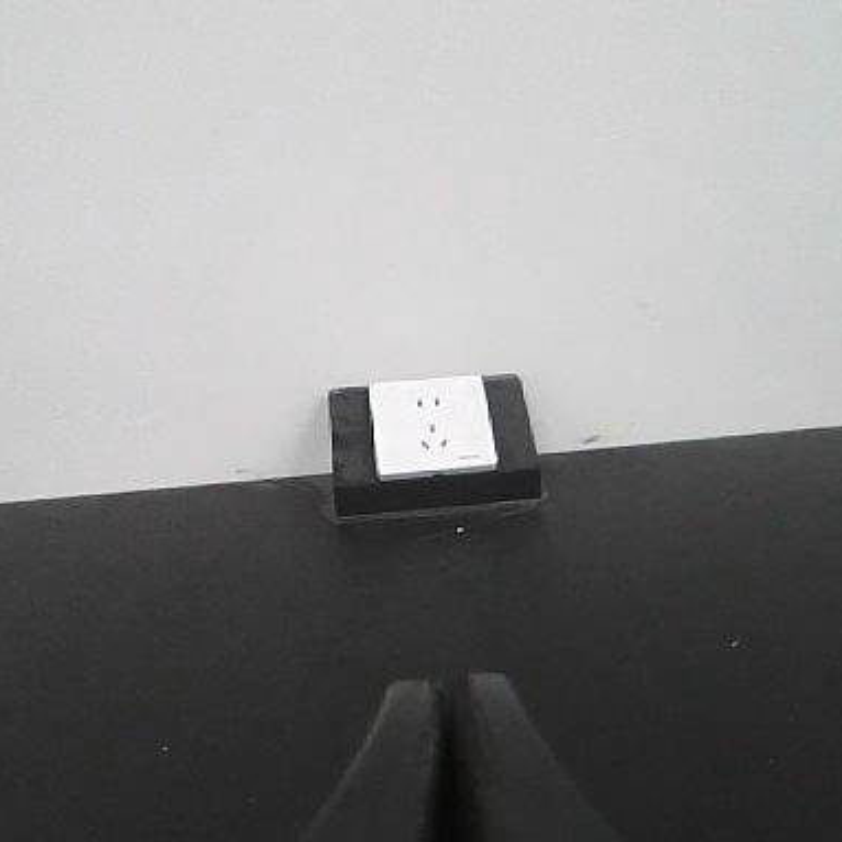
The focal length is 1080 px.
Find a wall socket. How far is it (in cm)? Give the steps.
Position in the image: (434, 429)
Edges: (374, 432), (488, 421)
Span in pixels = sqrt((488 - 374)^2 + (432 - 421)^2) = 115 px
Physical span: about 8.1 cm
Depth = focal length * physical span / span in pixels = 1080 * 8.1 / 115 = 76.1 cm
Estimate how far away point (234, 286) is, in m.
0.77
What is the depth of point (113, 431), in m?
0.80
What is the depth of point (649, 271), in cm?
79.8
